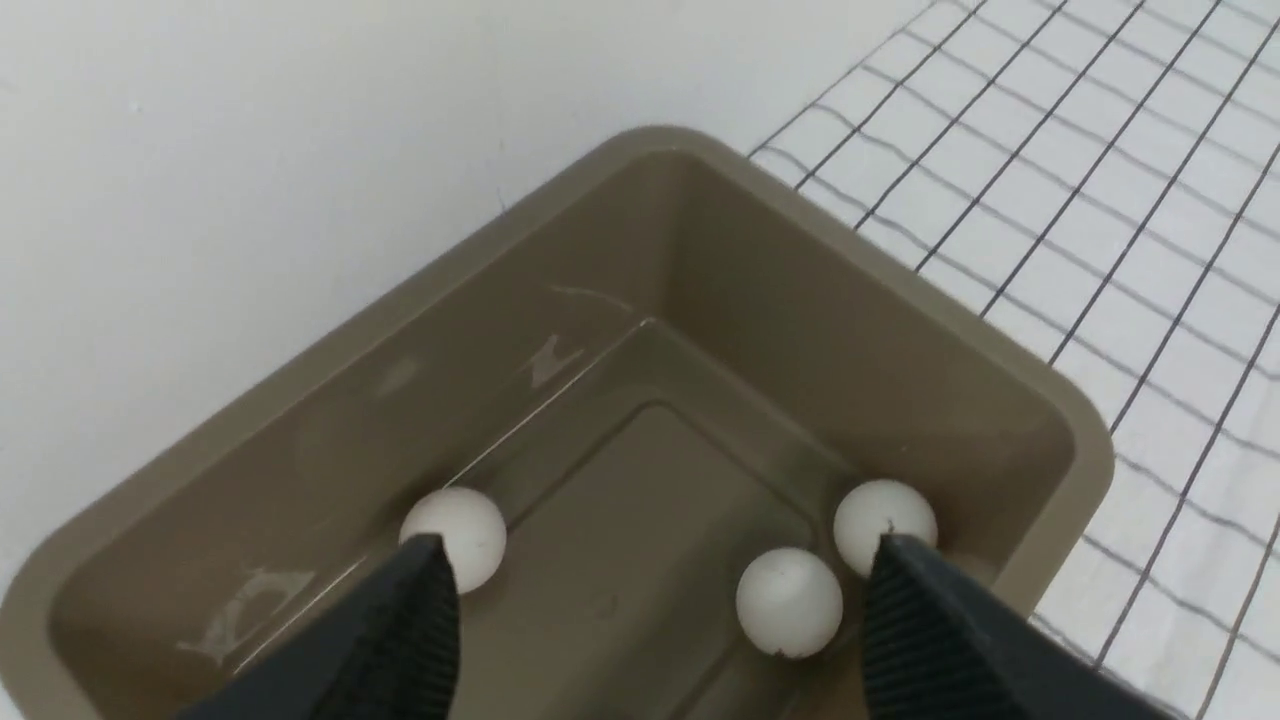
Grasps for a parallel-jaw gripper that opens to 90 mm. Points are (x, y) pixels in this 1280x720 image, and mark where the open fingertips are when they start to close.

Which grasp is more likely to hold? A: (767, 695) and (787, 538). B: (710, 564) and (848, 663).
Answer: A

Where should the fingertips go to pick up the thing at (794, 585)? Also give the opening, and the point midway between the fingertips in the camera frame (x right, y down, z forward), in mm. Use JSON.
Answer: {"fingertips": [[726, 660], [834, 567]], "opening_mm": 60, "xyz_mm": [54, 95, 355]}

